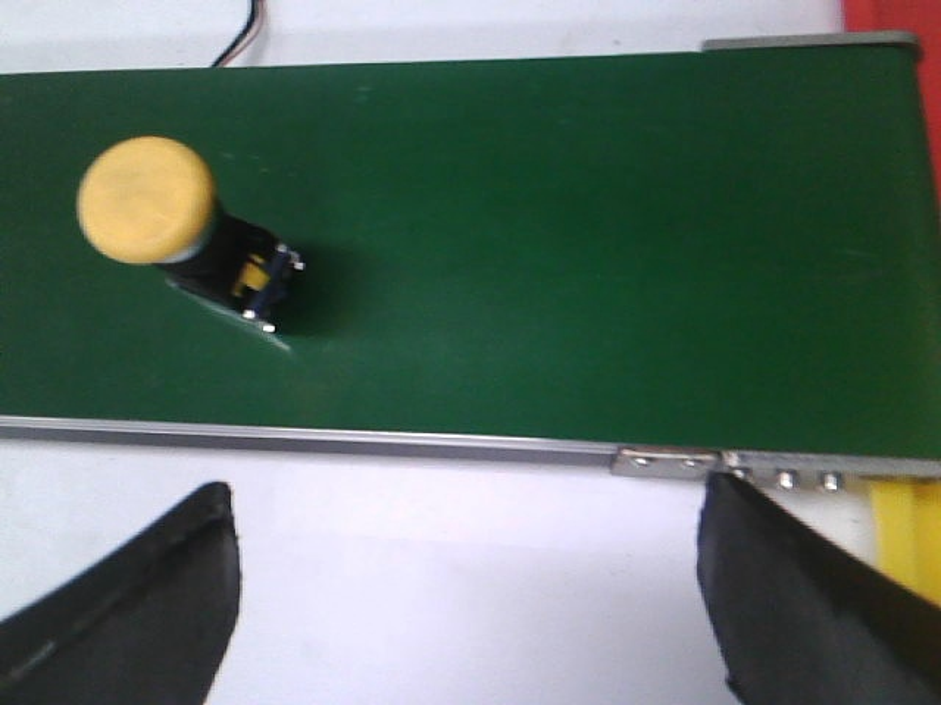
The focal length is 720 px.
Based on the hand-eye camera, up or down to aim at the yellow button at x=178, y=221?

up

From the wrist camera view, how far is the yellow strip at x=904, y=530 from the fingertips? A rough figure will do.

21 cm

Operator question: is the yellow button at x=178, y=221 on the right of the gripper? Reply YES or NO.

NO

Camera distance of the yellow button at x=178, y=221? A rough figure will do.

19 cm

